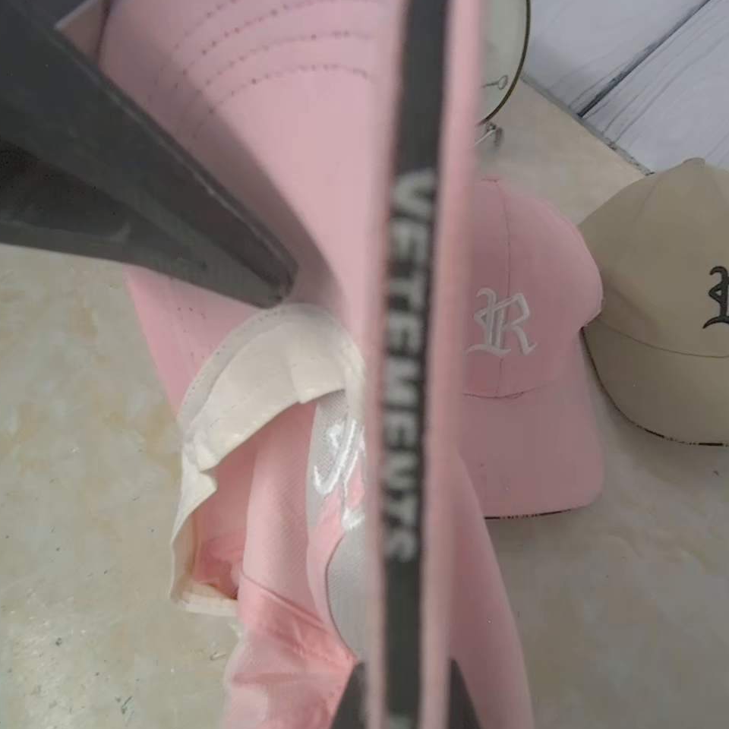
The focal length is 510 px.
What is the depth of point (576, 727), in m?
0.275
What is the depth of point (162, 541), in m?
0.317
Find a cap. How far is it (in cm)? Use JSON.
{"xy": [699, 370], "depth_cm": 36.6}
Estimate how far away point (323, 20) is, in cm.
8.7
